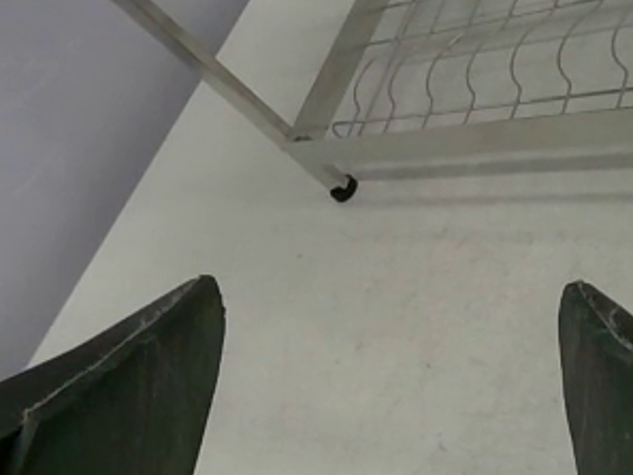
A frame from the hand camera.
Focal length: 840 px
the depth at the point at column 585, row 69?
A: 26.4 cm B: 56.4 cm C: 12.4 cm

B: 56.4 cm

What's the distance from my viewpoint to the point at column 195, row 201?
A: 85.6 cm B: 22.0 cm C: 43.4 cm

A: 85.6 cm

Am I right that the point at column 604, row 237 is closer to the camera than the point at column 282, row 99, or not?
A: Yes B: No

A: Yes

I'd like the distance from the camera to the point at column 209, row 137.
A: 136.2 cm B: 91.2 cm

B: 91.2 cm

Out of the point at column 546, row 348 and the point at column 431, row 88, which is closer in?
A: the point at column 546, row 348 B: the point at column 431, row 88

A: the point at column 546, row 348

Estimate how far the point at column 585, row 69 lies from the point at column 546, row 348 in the physical scene.
A: 21.4 cm B: 12.0 cm

A: 21.4 cm

Can you estimate how far the point at column 282, row 99 is from the point at column 604, row 237?
A: 44.0 cm B: 74.0 cm

A: 44.0 cm

